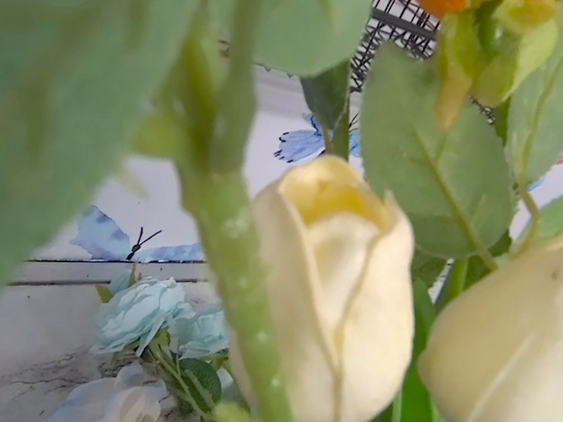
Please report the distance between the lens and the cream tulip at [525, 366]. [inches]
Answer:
3.4 inches
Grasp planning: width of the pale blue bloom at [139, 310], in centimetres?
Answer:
3.8 centimetres
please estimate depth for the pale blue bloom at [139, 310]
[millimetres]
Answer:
350 millimetres
